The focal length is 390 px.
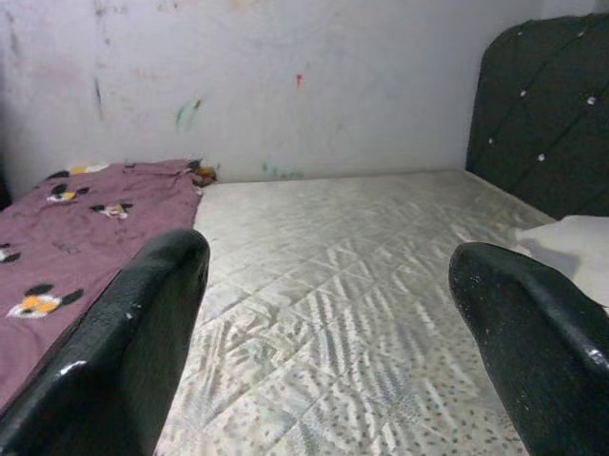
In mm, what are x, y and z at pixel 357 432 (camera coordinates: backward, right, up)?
(-525, 70, -282)

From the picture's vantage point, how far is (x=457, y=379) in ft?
1.98

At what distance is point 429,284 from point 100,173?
3.806 feet

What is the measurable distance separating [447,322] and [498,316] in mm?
708

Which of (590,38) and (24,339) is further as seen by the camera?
(590,38)

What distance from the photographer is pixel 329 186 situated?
1419 millimetres

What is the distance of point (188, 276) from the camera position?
8.8 centimetres

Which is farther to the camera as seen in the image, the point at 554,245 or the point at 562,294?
the point at 554,245

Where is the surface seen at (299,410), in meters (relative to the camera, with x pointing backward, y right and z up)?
(-0.559, -0.010, -0.268)

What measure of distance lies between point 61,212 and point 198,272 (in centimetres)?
127.6

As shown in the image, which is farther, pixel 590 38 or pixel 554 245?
pixel 590 38

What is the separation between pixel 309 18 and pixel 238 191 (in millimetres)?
640

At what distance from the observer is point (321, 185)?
1432mm

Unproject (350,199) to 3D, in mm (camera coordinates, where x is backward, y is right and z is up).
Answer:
(-1308, 150, 91)

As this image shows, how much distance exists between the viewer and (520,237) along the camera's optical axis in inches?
34.43

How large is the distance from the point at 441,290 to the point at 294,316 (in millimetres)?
321

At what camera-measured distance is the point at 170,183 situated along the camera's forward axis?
135.5 cm

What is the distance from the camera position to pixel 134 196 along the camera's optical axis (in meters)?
1.26

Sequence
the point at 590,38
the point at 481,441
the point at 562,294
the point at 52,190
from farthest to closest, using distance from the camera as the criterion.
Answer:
the point at 52,190 > the point at 590,38 > the point at 481,441 > the point at 562,294

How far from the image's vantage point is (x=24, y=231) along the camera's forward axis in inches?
41.76

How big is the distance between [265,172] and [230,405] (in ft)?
3.45

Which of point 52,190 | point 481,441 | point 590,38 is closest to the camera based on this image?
point 481,441

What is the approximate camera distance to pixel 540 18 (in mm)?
1361
